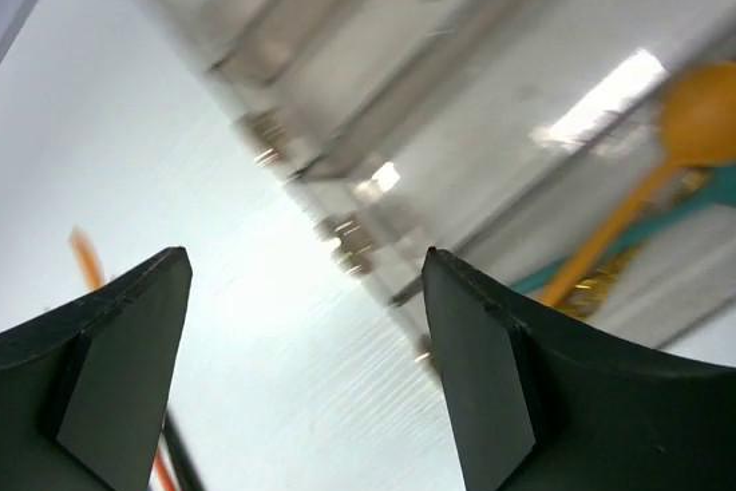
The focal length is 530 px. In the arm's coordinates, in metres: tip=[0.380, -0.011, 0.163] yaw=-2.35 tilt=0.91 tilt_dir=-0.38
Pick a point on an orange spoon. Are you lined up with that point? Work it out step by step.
Orange spoon: pixel (668, 149)
Spot straight below the gripper: (439, 213)
Offset right in the picture ≈ 0.107 m
Offset up in the picture ≈ 0.034 m
Picture right, in the arm's axes = (cos(yaw), sin(yaw)) = (cos(-2.35), sin(-2.35)) = (-0.703, -0.711)
Picture up, in the arm's axes = (-sin(yaw), cos(yaw)) = (0.711, -0.703)
Move = offset right * picture right + offset up * picture up = 0.107 * (-0.703, -0.711) + 0.034 * (0.711, -0.703) = (-0.051, -0.100) m
Goal = tip + move = (0.380, -0.011) + (-0.051, -0.100) = (0.329, -0.111) m
Length of the move = sqrt((-0.051)^2 + (-0.100)^2) = 0.112 m
Lined up (within 0.02 m)? 0.112 >= 0.02, so no
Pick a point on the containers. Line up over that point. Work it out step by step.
Containers: pixel (456, 28)
Spot straight below the gripper: (439, 213)
Offset right in the picture ≈ 0.010 m
Offset up in the picture ≈ 0.102 m
Picture right, in the arm's axes = (cos(yaw), sin(yaw)) = (cos(-2.35), sin(-2.35)) = (-0.703, -0.711)
Picture up, in the arm's axes = (-sin(yaw), cos(yaw)) = (0.711, -0.703)
Move = offset right * picture right + offset up * picture up = 0.010 * (-0.703, -0.711) + 0.102 * (0.711, -0.703) = (0.065, -0.079) m
Goal = tip + move = (0.380, -0.011) + (0.065, -0.079) = (0.445, -0.090) m
Length of the move = sqrt(0.065^2 + (-0.079)^2) = 0.102 m
Lined up before the move (within 0.02 m)? 0.102 >= 0.02, so no
